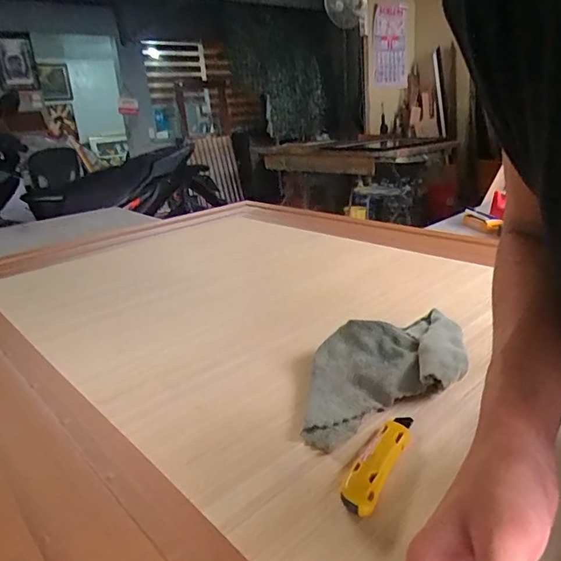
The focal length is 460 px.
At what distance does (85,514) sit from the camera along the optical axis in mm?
429

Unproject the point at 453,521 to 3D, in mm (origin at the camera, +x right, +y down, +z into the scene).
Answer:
(85, 118, 226)

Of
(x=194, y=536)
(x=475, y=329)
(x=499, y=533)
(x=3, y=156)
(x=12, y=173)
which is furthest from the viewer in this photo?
(x=12, y=173)

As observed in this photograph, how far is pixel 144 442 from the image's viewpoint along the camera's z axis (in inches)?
20.71

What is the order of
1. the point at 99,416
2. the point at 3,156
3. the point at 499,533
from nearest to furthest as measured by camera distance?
the point at 499,533
the point at 99,416
the point at 3,156

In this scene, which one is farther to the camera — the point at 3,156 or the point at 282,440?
the point at 3,156

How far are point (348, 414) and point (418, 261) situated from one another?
1.875ft

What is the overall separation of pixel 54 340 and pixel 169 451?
0.38m

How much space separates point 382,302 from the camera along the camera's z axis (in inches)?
33.96

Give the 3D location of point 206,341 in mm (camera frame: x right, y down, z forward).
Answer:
(-122, 100, 760)

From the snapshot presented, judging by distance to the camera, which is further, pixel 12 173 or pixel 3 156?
pixel 12 173

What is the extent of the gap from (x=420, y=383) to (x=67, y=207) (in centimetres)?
219.9

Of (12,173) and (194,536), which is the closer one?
(194,536)

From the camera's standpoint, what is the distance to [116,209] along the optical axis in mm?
2452

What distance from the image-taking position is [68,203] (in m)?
2.36

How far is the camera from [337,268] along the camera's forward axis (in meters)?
1.03

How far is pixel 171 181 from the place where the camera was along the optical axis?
2.77m

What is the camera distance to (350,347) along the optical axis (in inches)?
24.80

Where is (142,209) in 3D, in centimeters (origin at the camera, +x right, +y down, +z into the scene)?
(-75.9, -39.1, 252.9)

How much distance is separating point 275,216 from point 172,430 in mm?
1205

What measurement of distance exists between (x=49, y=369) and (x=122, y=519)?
0.37 meters

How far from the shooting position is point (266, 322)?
0.81 meters

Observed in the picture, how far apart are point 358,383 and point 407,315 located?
282mm
